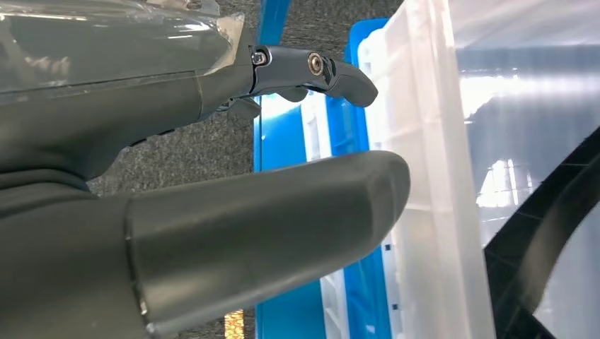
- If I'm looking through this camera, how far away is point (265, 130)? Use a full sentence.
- Point (265, 130) lies at roughly 0.500 metres from the camera.
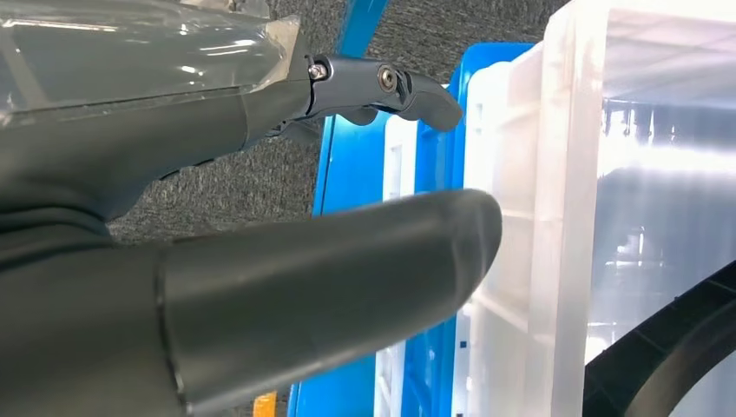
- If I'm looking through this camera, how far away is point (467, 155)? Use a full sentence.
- Point (467, 155) lies at roughly 0.261 metres from the camera.
